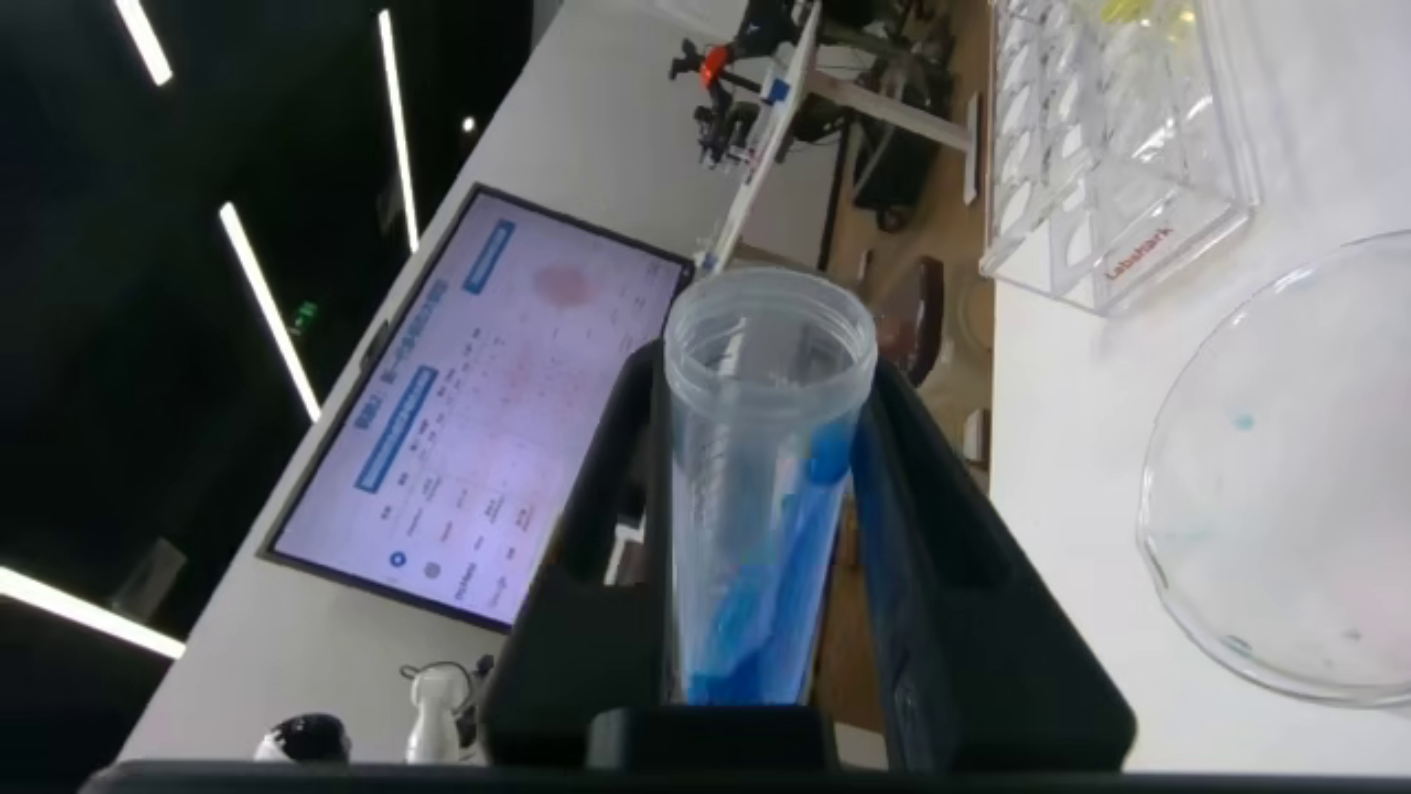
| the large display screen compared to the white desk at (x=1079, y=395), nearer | the white desk |
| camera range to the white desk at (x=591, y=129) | 4080 mm |
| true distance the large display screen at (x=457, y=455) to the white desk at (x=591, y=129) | 2171 mm |
